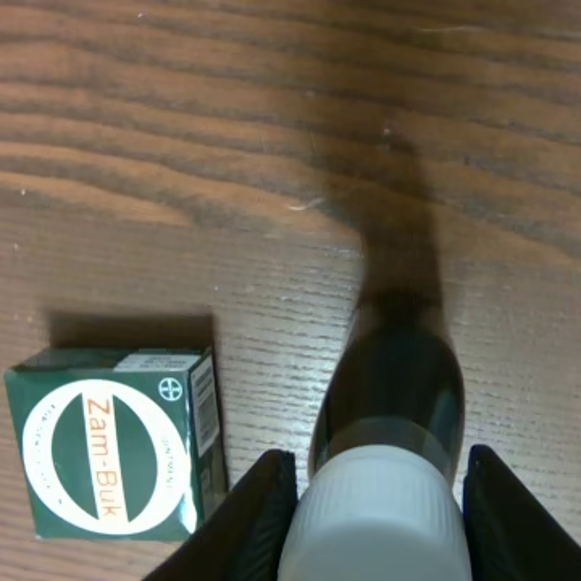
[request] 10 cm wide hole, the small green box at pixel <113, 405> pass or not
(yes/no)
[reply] Yes.
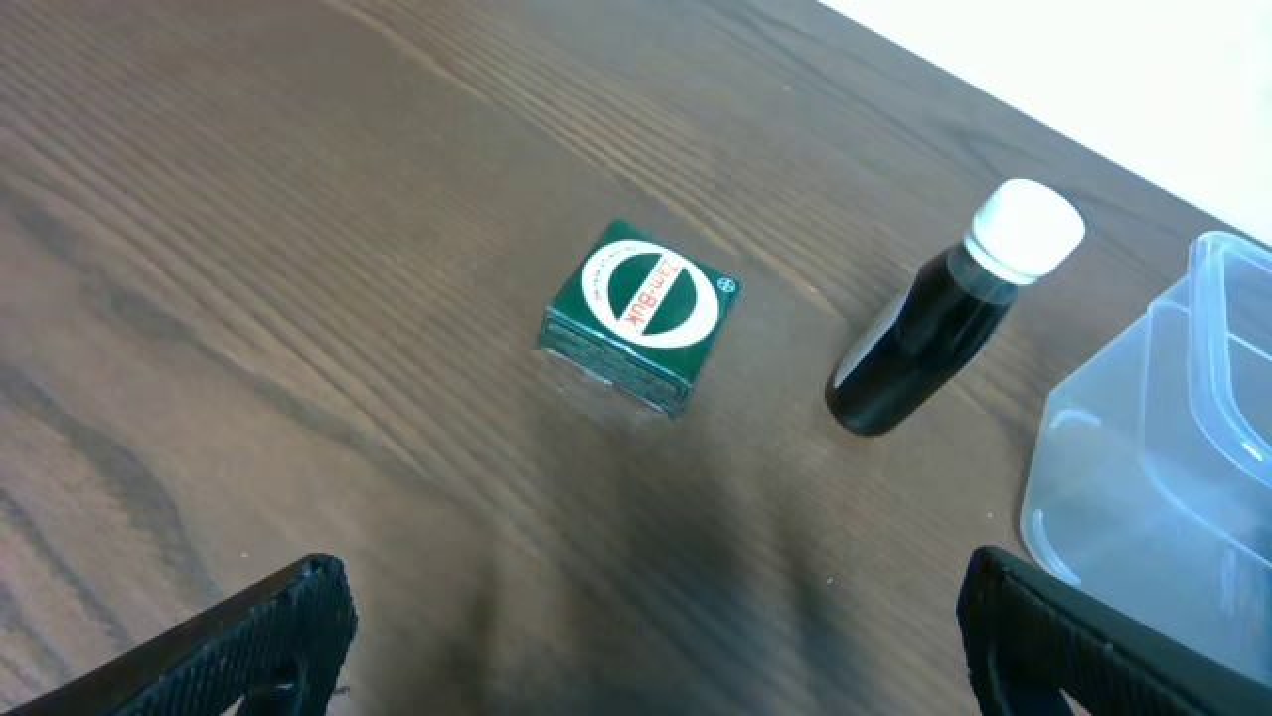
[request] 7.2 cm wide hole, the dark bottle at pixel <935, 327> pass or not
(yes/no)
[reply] Yes.
